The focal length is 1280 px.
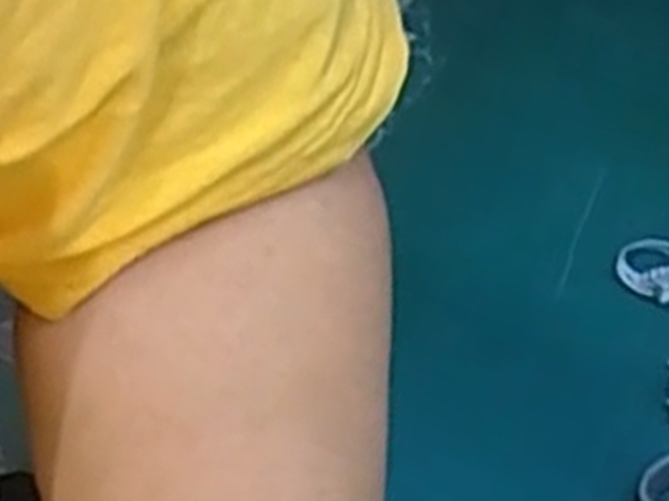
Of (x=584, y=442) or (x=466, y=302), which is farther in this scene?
(x=466, y=302)

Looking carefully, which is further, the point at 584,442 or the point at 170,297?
the point at 584,442

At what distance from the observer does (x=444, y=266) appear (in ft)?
1.227

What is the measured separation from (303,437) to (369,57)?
0.268 feet

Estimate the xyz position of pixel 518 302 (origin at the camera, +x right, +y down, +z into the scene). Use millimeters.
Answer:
(53, 15, 365)

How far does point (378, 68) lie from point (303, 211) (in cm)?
3.5

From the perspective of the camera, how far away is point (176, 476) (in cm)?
24.2

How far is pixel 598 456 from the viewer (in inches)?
12.78

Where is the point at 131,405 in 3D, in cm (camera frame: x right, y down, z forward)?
(-4.0, 3.1, 25.2)

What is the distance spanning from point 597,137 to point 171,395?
0.217m

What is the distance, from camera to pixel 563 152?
0.414 m

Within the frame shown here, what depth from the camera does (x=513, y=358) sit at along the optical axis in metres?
0.348

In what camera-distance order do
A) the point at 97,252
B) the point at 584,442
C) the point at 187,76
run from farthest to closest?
the point at 584,442 → the point at 97,252 → the point at 187,76

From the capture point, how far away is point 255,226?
27.3 cm

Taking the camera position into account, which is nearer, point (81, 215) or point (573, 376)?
point (81, 215)

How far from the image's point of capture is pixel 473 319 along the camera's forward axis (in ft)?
1.174

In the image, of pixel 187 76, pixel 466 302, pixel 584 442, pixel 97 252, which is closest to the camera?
pixel 187 76

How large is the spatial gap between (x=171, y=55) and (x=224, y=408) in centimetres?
6.9

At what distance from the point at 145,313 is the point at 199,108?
1.80 inches

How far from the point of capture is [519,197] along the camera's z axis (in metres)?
0.398

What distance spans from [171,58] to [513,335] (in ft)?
0.524

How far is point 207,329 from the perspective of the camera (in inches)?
10.17

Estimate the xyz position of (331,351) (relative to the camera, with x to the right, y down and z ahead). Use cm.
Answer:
(-0.1, 2.2, 27.0)
